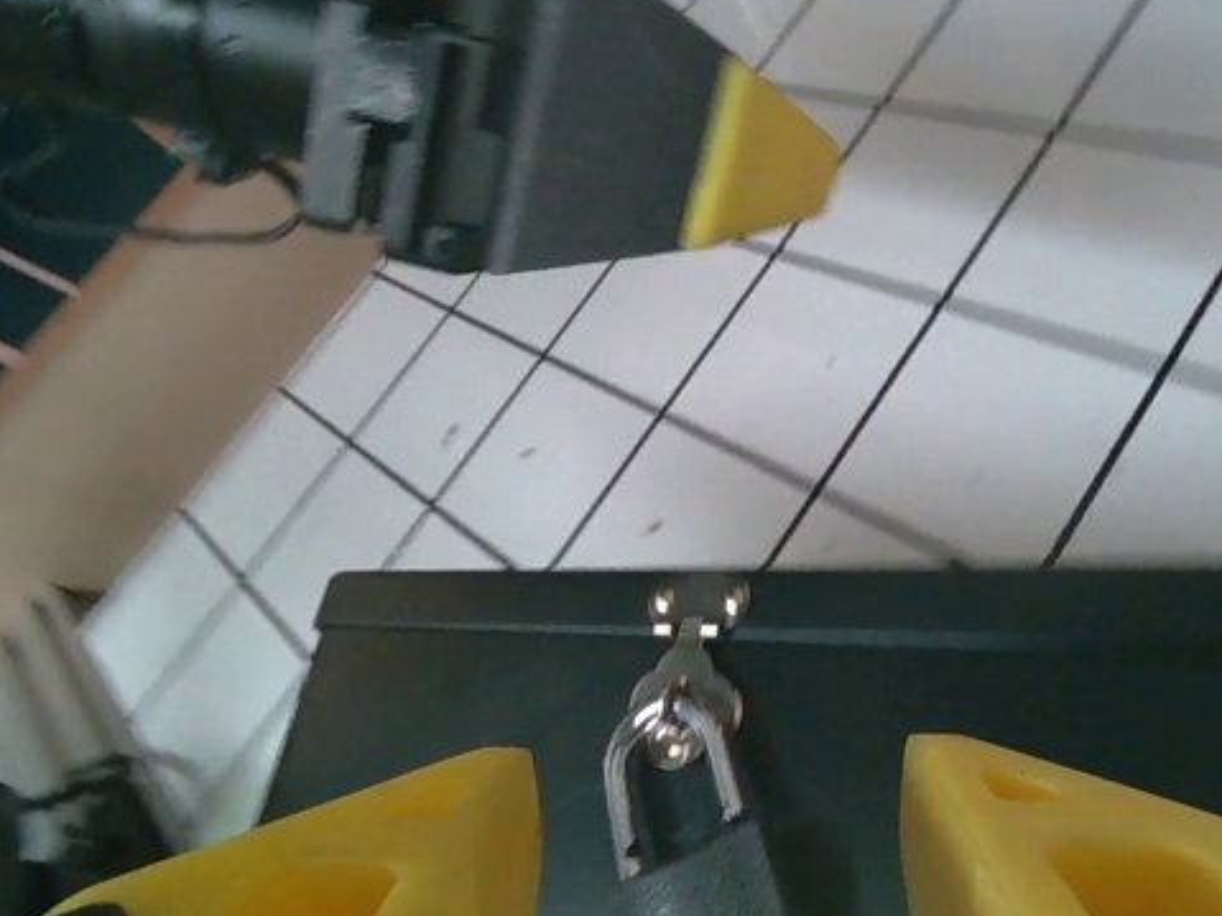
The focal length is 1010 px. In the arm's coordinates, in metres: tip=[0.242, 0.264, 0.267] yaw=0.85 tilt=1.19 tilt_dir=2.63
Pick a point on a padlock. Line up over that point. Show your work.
Padlock: pixel (707, 899)
Going straight down, the gripper lands: below the image
Error right in the image ≈ -0.039 m
Error up in the image ≈ 0.011 m
Image right, in the arm's axes = (cos(yaw), sin(yaw)) = (cos(0.85), sin(0.85)) = (0.660, 0.751)
Image up, in the arm's axes = (-sin(yaw), cos(yaw)) = (-0.751, 0.660)
Move = error right × image right + error up × image up = -0.039 × (0.660, 0.751) + 0.011 × (-0.751, 0.660) = (-0.034, -0.022) m
Goal = tip + move = (0.242, 0.264) + (-0.034, -0.022) = (0.208, 0.242) m
Distance to move = √((-0.034)² + (-0.022)²) = 0.040 m
Lined up already (within 0.02 m)? 0.040 ≥ 0.02, so no
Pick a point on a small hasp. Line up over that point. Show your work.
Small hasp: pixel (695, 608)
Going straight down, the gripper lands: below the image
Error right in the image ≈ -0.042 m
Error up in the image ≈ 0.066 m
Image right, in the arm's axes = (cos(yaw), sin(yaw)) = (cos(0.85), sin(0.85)) = (0.660, 0.751)
Image up, in the arm's axes = (-sin(yaw), cos(yaw)) = (-0.751, 0.660)
Move = error right × image right + error up × image up = -0.042 × (0.660, 0.751) + 0.066 × (-0.751, 0.660) = (-0.077, 0.012) m
Goal = tip + move = (0.242, 0.264) + (-0.077, 0.012) = (0.165, 0.276) m
Distance to move = √((-0.077)² + 0.012²) = 0.078 m
Lined up already (within 0.02 m)? 0.078 ≥ 0.02, so no
